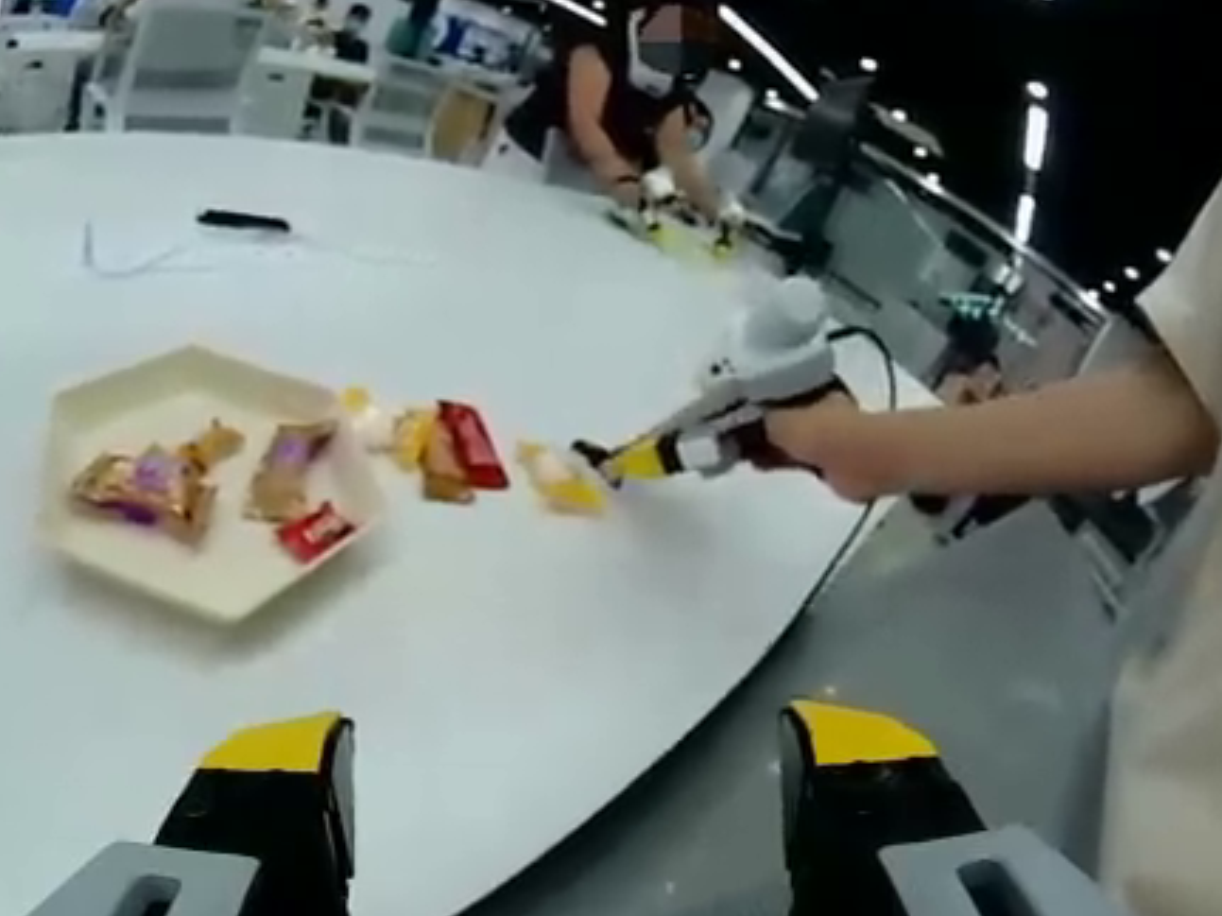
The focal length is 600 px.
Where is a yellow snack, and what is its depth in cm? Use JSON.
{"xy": [574, 492], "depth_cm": 45.4}
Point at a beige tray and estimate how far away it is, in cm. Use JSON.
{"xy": [168, 395], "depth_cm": 34.5}
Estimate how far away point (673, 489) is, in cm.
52.8
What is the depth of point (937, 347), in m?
4.514
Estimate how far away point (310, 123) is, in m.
2.680
